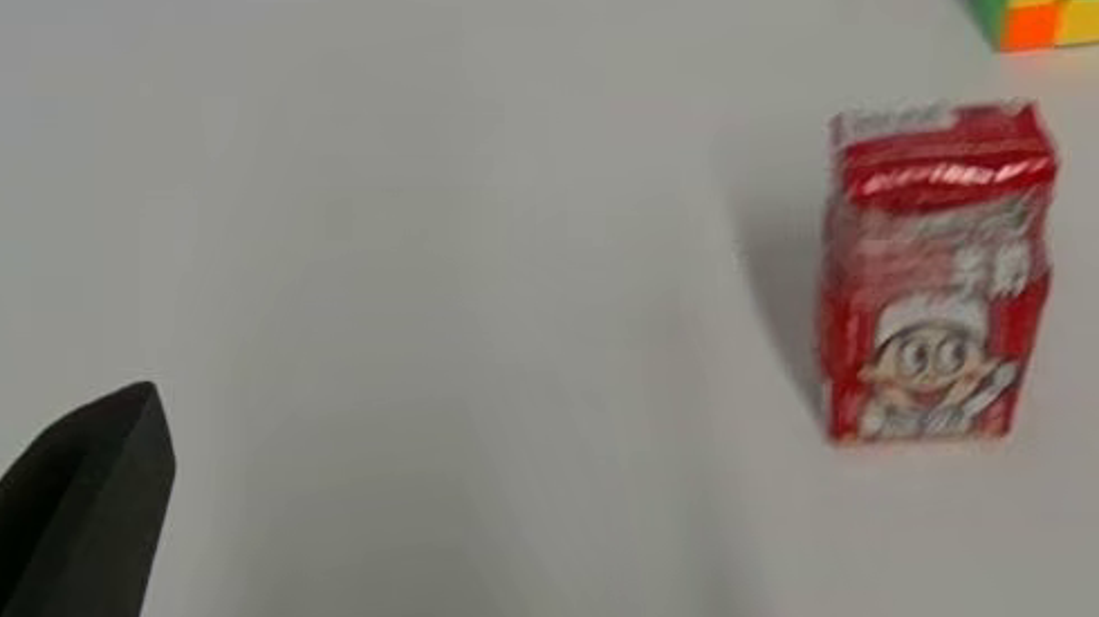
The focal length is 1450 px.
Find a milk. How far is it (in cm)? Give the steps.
Pixel: (934, 272)
Endpoints: (821, 269), (1047, 280)
Size in pixels = sqrt((1047 - 821)^2 + (280 - 269)^2) = 226 px
Actual size ≈ 5.3 cm
Distance from the camera = focal length * actual size / size in pixels = 1450 * 5.3 / 226 = 34.0 cm
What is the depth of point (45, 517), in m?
0.103
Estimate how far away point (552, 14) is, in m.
0.509
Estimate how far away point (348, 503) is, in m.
0.384
